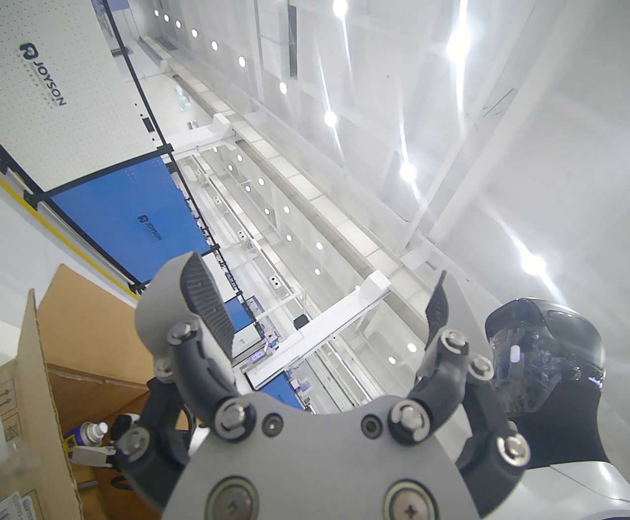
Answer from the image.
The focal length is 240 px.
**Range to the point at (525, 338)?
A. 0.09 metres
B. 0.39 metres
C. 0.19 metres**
B.

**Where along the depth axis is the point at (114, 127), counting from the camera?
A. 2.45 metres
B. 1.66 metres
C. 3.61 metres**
B.

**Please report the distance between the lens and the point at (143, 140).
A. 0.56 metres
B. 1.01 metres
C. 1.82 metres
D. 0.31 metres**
C.

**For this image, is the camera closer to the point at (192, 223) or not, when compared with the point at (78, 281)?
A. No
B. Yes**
A.

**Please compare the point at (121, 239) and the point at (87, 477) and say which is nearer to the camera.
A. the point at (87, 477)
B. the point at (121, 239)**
A.

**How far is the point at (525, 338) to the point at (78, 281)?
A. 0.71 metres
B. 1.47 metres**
A.

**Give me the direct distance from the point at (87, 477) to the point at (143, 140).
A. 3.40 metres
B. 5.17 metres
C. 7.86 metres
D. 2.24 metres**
D.

